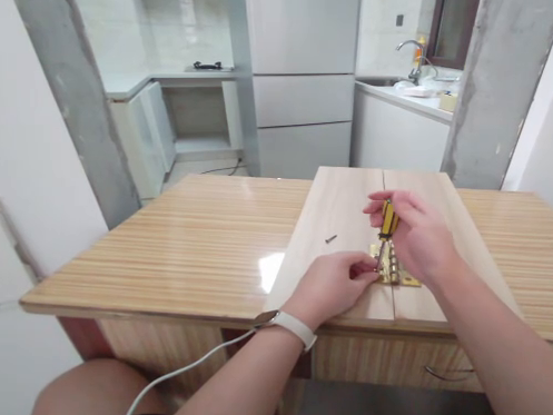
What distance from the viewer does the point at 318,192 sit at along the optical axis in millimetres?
781

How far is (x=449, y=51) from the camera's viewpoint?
185.1 centimetres

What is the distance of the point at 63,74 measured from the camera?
1.937 ft

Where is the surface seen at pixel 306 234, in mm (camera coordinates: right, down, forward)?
(57, 61, 628)

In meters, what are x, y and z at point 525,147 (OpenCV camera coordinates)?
(0.627, -0.193, 0.756)

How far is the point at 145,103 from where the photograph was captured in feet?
6.531

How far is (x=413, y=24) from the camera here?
1917 mm

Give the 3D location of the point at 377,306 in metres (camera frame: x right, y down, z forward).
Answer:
(0.135, 0.170, 0.470)

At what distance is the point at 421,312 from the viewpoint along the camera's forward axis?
456mm

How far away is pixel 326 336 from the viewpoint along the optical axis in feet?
1.658

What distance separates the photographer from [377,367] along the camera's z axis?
533 mm

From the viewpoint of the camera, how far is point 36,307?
1.977 feet
